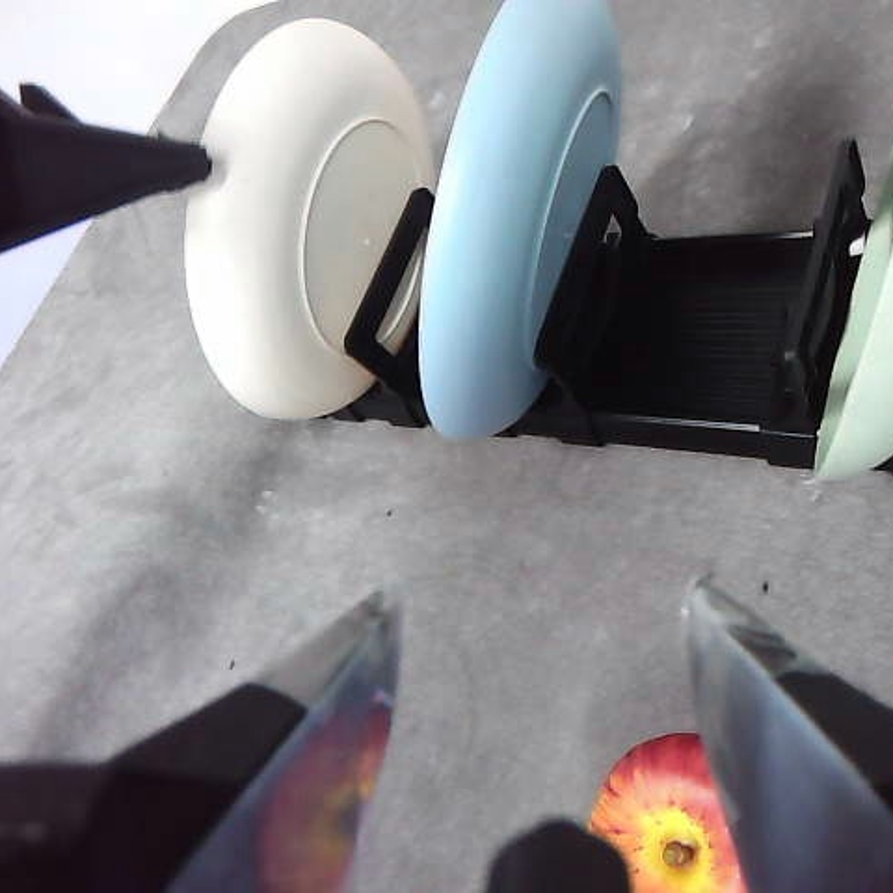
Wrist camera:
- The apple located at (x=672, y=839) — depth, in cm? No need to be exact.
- 26 centimeters
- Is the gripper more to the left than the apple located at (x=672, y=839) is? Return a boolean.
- True
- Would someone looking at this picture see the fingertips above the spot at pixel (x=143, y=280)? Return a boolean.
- False
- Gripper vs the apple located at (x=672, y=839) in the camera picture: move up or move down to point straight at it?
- Down
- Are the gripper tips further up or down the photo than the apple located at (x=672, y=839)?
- Up
